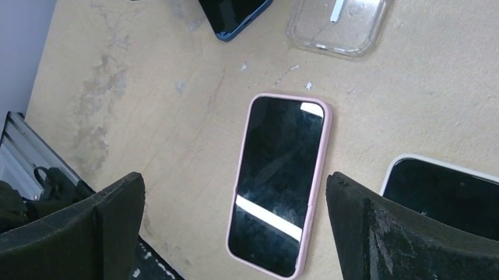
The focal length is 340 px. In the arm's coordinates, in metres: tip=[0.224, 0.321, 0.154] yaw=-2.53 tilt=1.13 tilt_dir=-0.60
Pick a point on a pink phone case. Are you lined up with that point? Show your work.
Pink phone case: at (318, 102)
Where the gripper would land if it went straight down: (345, 181)
Error right in the picture ≈ -0.015 m
Error up in the picture ≈ 0.062 m
Picture right, in the arm's axes = (cos(yaw), sin(yaw)) = (cos(-2.53), sin(-2.53)) = (-0.819, -0.574)
Picture up, in the arm's axes = (-sin(yaw), cos(yaw)) = (0.574, -0.819)
Move = error right · picture right + error up · picture up = -0.015 · (-0.819, -0.574) + 0.062 · (0.574, -0.819) = (0.048, -0.042) m
Target = tip + move = (0.224, 0.321) + (0.048, -0.042) = (0.272, 0.279) m
Distance to move = √(0.048² + (-0.042)²) = 0.064 m
Lined up (within 0.02 m)? 0.064 ≥ 0.02, so no
